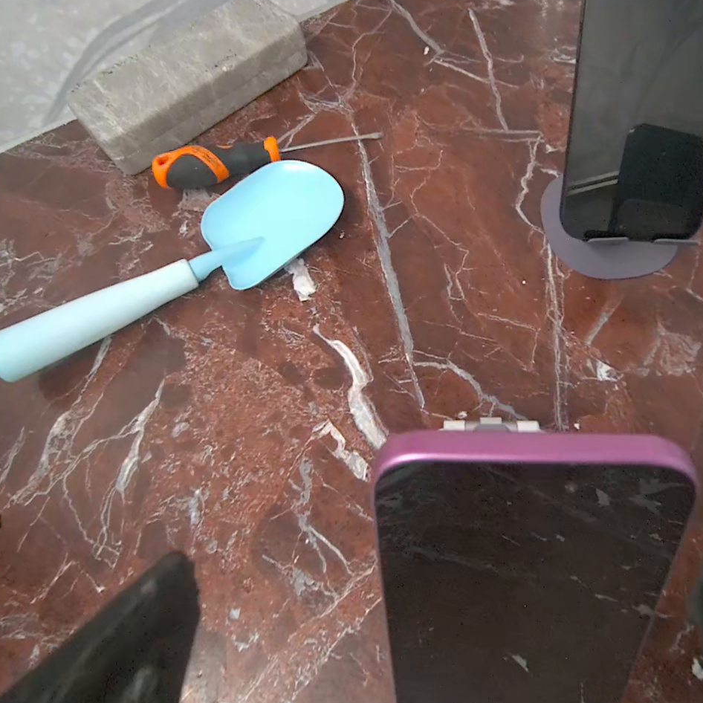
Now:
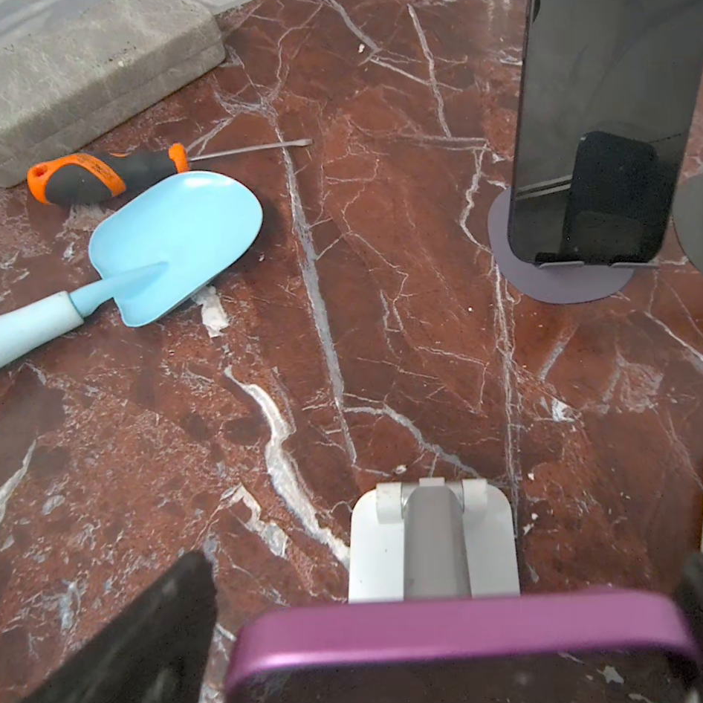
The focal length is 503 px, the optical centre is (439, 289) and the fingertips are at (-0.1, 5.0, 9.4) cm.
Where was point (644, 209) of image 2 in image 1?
[689, 196]
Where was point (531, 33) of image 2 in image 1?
[584, 34]
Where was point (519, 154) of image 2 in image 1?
[571, 145]
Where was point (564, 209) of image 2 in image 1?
[612, 193]
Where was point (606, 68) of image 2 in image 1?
[658, 64]
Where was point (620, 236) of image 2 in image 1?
[664, 218]
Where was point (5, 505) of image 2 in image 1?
[144, 428]
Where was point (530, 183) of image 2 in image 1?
[583, 176]
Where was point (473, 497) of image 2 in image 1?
[526, 432]
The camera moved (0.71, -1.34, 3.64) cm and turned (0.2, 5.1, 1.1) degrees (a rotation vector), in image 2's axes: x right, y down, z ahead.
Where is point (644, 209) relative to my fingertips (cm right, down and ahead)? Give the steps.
Same point in image 1: (689, 196)
Lens distortion: small, but non-square pixels can throw off triangulation
Depth: about 22.2 cm
Right of the camera: about 9.1 cm
Down from the camera: about -3.3 cm
Offset = (right, down, depth) - fingertips = (9.1, -3.3, 22.2) - (-0.1, 5.0, 9.4) = (9.2, -8.3, 12.8) cm
Would the fingertips close on that exact spot? no
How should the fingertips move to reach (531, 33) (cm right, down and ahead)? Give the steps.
Same point in image 1: (584, 34)
Lens distortion: small
Without the rotation = (584, 34) rotated by (-0.2, -5.1, -1.1) degrees = (532, 39)
Parallax in y = 39 - 33 = 6 px, too small to triangulate
Depth: about 19.2 cm
Right of the camera: about 3.5 cm
Down from the camera: about -9.2 cm
Offset = (right, down, depth) - fingertips = (3.5, -9.2, 19.2) - (-0.1, 5.0, 9.4) = (3.6, -14.2, 9.8) cm
Would the fingertips close on that exact spot? no
